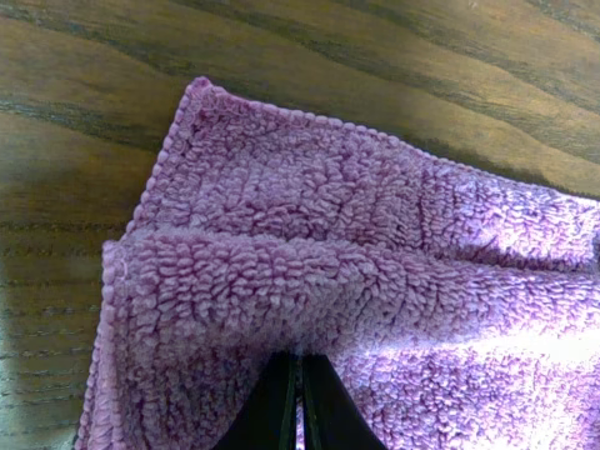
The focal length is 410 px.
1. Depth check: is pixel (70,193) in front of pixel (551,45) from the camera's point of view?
yes
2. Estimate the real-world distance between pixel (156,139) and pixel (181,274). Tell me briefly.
I'd say 0.026 m.
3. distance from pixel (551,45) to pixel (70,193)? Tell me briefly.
0.123 m
